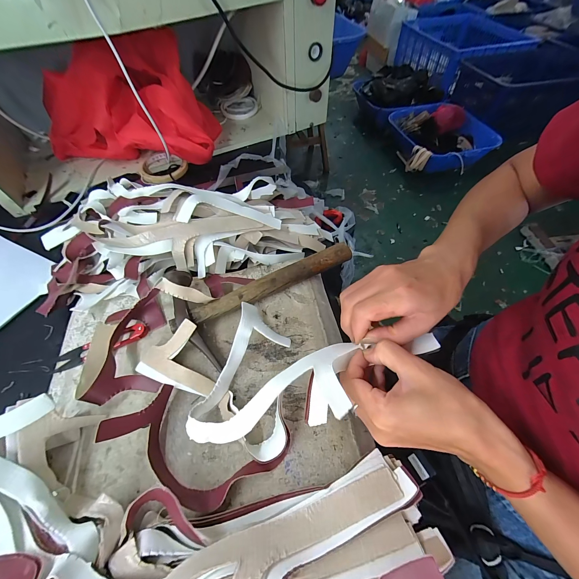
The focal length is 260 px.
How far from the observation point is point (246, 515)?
20.0 centimetres

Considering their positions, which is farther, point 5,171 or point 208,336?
point 5,171

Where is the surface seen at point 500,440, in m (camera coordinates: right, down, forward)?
(0.147, 0.105, 0.181)

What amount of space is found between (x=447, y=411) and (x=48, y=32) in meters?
0.635

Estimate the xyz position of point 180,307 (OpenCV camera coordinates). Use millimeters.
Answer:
(-122, 20, 291)

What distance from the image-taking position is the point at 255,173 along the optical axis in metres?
0.523

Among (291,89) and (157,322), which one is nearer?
(157,322)

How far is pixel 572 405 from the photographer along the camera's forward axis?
0.183m

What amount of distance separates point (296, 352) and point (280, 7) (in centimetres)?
58.3

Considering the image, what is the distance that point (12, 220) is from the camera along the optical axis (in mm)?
472

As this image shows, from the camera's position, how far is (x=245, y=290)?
0.309 metres

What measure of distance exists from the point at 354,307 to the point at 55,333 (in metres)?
0.382

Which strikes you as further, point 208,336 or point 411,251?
point 411,251

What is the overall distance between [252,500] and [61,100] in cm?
70.3

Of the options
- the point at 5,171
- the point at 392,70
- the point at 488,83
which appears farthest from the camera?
the point at 392,70

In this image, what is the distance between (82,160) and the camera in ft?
1.843

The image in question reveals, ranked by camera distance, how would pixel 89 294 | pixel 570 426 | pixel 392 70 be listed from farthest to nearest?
pixel 392 70 → pixel 89 294 → pixel 570 426

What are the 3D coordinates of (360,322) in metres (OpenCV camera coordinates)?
(0.061, 0.028, 0.224)

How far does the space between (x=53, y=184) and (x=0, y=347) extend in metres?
0.346

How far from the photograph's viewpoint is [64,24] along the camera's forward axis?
13.84 inches

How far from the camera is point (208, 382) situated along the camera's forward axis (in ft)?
0.871

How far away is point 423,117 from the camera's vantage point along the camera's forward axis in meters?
1.594

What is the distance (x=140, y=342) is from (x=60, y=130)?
51.2cm
